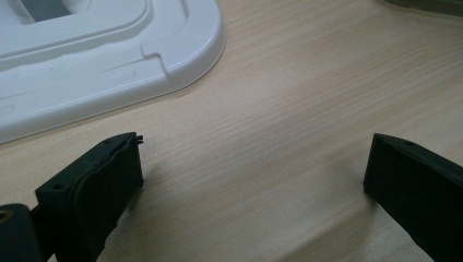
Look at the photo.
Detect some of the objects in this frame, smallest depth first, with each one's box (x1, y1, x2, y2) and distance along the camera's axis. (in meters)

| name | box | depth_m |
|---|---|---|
| dark green object | [364, 134, 463, 261] | 0.071 |
| white plastic lid | [0, 0, 225, 143] | 0.117 |

